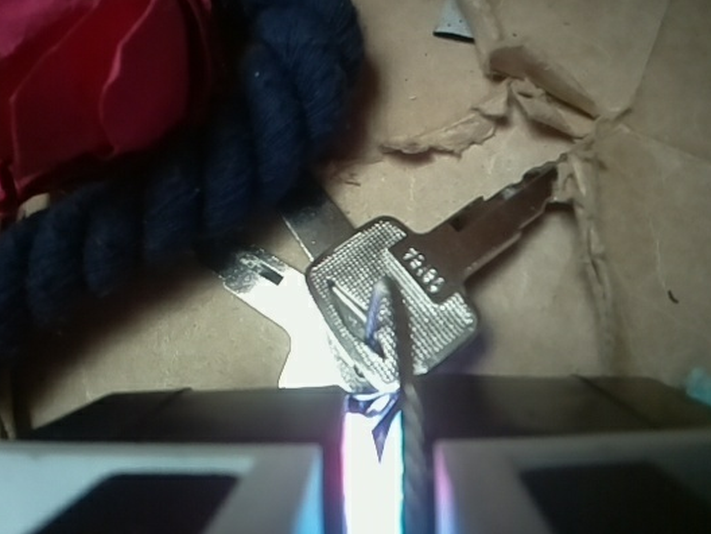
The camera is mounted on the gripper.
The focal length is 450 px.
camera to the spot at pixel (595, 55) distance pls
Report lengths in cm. Maybe 7.3 centimeters.
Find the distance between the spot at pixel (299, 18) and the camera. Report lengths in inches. That's 2.6 inches.
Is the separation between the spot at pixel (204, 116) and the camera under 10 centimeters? Yep.
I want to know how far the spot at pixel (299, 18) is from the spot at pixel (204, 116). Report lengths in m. 0.021 meters or so.
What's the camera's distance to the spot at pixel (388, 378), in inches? I'd estimate 2.7 inches.
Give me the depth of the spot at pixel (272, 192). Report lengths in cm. I'd estimate 6.9 centimeters.
